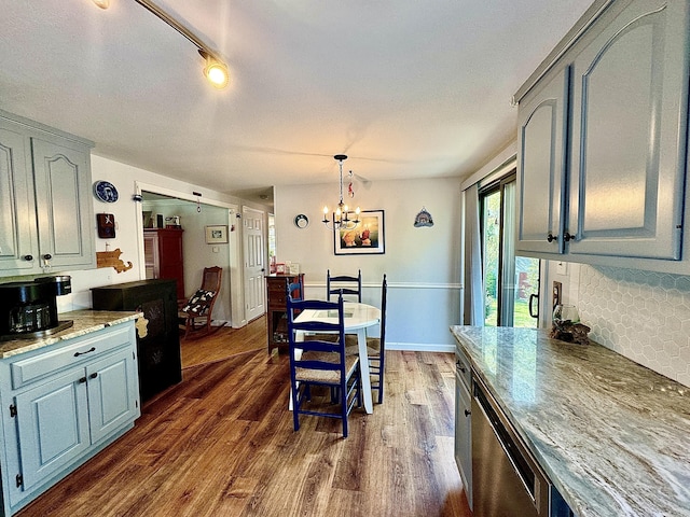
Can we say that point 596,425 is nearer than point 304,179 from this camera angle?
Yes

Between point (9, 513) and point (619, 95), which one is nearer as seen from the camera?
point (619, 95)

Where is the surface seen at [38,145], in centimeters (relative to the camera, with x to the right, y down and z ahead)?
(-207, -76, 200)

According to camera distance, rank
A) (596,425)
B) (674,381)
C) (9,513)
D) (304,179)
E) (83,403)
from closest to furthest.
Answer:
(596,425)
(674,381)
(9,513)
(83,403)
(304,179)

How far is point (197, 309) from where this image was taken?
186 inches

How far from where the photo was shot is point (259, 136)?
7.60ft

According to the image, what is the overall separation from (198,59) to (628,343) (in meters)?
2.32

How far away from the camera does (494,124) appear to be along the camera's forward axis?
215 cm

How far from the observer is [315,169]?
133 inches

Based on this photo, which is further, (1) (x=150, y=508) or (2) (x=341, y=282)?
(2) (x=341, y=282)

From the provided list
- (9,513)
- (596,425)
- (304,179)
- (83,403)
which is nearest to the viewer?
(596,425)

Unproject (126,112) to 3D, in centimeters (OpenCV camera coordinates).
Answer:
(-140, -93, 190)

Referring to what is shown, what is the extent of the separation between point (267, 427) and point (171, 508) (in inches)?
32.5

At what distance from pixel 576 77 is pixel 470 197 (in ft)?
8.50

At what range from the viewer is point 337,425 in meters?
2.46

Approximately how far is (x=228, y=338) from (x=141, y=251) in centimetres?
198

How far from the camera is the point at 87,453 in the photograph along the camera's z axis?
204 cm

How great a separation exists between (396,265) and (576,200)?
3.00 m

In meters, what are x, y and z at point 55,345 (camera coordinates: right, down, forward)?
(-1.78, 0.53, 1.82)

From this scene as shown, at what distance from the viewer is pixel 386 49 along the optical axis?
1.30 meters

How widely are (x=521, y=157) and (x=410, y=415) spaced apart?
2.18 metres

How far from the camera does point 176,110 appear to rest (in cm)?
187

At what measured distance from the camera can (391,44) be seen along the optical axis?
1.27m
